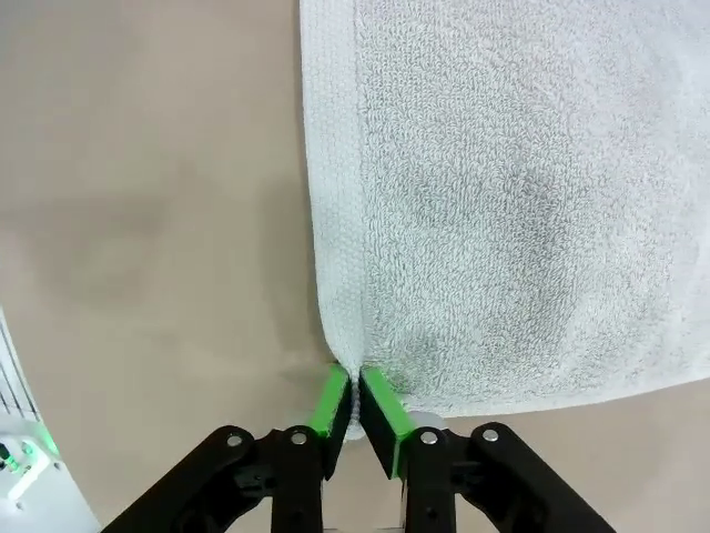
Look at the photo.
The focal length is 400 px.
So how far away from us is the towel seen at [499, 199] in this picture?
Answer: 131 mm
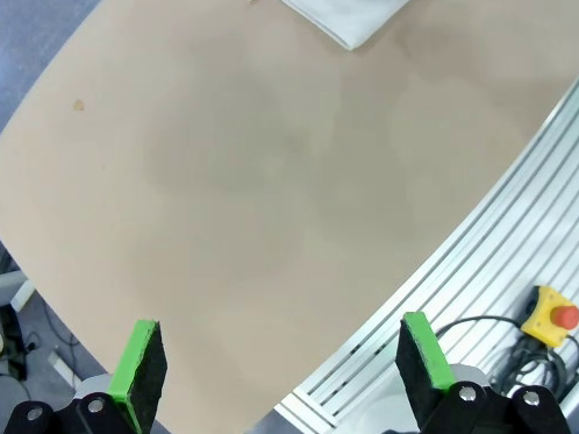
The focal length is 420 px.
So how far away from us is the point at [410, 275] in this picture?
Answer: 511 mm
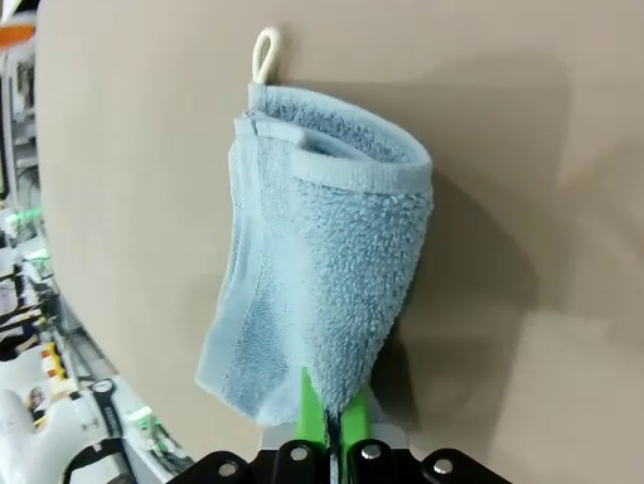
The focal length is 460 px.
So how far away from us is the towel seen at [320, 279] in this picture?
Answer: 140 mm
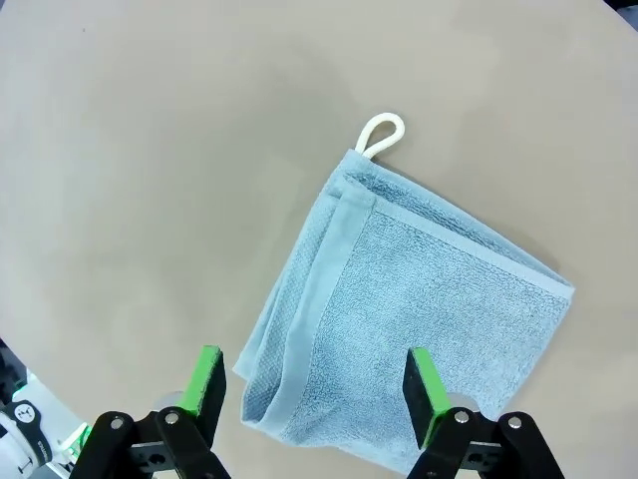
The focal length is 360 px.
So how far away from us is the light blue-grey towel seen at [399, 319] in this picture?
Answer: 223 mm
